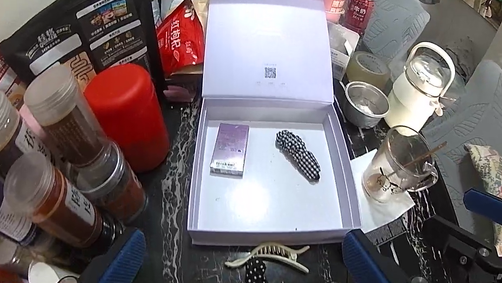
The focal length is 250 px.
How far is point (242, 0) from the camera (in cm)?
40.3
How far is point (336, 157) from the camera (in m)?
0.385
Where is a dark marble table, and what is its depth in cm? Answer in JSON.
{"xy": [177, 192], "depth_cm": 37.0}
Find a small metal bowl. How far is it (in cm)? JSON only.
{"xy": [366, 103], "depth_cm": 46.9}
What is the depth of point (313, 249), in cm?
32.6
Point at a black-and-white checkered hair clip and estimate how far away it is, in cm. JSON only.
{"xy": [297, 156], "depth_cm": 38.2}
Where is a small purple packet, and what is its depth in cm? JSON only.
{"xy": [229, 149], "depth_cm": 39.1}
